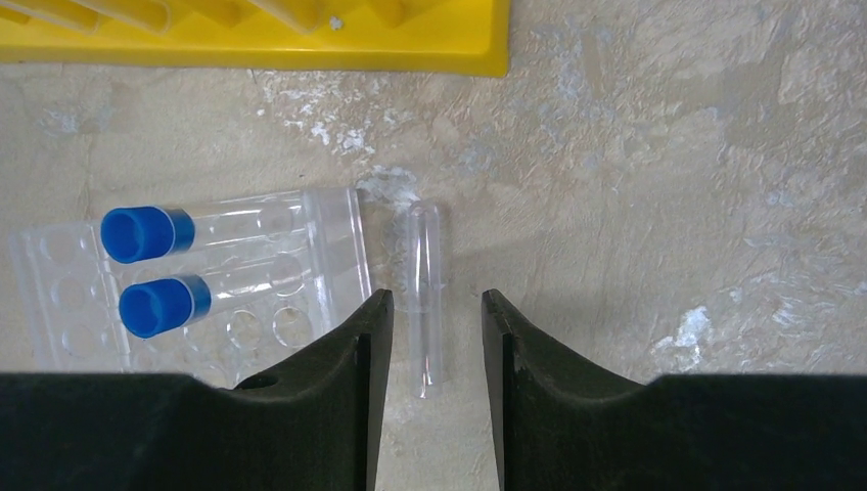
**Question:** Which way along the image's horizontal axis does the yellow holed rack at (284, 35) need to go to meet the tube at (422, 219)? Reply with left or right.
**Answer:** right

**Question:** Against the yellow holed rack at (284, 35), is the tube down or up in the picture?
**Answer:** down

